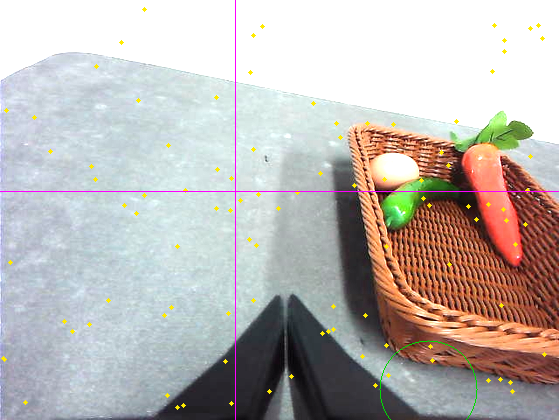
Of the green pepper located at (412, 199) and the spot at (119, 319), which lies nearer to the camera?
spot at (119, 319)
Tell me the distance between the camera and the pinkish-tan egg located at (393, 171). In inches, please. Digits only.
16.4
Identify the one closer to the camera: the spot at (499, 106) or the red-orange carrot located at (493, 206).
red-orange carrot located at (493, 206)
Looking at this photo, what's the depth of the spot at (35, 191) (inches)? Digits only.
13.2
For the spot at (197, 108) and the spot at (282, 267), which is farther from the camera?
spot at (197, 108)
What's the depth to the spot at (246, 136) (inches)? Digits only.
20.4
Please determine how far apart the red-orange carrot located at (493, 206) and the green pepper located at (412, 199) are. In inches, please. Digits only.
3.3
